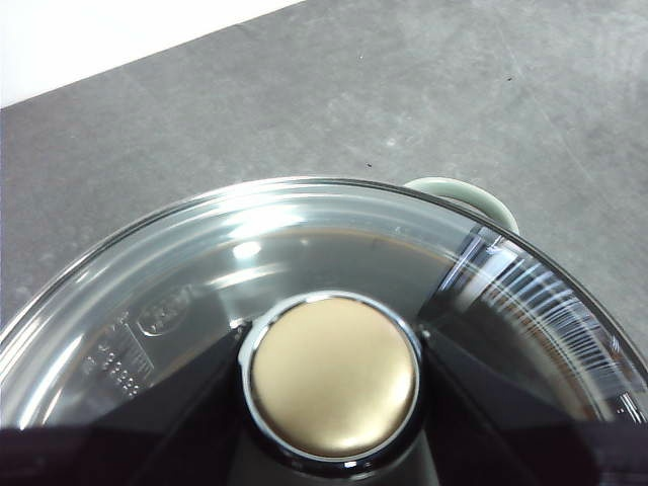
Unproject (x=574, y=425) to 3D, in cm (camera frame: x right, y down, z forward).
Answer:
(3.0, 2.3, 5.8)

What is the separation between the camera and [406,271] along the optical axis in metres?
0.217

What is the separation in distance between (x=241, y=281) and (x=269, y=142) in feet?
0.868

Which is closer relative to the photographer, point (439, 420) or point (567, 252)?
point (439, 420)

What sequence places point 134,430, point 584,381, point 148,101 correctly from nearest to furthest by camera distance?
1. point 134,430
2. point 584,381
3. point 148,101

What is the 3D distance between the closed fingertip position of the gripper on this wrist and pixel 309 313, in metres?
0.031

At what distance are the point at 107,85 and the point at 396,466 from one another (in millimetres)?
523

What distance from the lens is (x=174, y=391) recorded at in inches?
3.54

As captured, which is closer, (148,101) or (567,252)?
(567,252)

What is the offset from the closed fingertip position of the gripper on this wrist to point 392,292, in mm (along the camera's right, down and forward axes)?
(29, -4, 83)

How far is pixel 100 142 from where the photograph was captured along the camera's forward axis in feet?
1.453

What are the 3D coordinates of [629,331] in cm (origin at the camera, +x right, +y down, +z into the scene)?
(21.5, 6.4, 33.4)

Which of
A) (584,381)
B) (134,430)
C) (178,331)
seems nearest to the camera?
(134,430)

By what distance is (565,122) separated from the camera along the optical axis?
48.2cm

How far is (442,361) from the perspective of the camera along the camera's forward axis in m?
0.102

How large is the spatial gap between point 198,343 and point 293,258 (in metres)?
0.057

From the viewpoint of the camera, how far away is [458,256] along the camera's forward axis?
212mm

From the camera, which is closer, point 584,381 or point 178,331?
point 584,381

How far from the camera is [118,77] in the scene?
20.09 inches

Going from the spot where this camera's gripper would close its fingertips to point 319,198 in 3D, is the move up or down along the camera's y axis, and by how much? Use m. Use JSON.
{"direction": "up", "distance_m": 0.048}

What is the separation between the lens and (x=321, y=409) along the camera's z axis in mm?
91

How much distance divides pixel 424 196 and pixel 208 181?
25.3 centimetres

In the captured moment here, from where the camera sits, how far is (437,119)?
0.479 metres

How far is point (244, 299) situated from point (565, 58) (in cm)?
53.4

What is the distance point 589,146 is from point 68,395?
48.1 cm

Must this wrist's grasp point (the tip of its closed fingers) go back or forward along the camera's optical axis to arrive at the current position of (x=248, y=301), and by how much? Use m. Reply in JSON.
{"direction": "forward", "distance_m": 0.082}

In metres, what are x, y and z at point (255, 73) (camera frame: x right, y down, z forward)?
(-0.086, -0.193, 0.523)
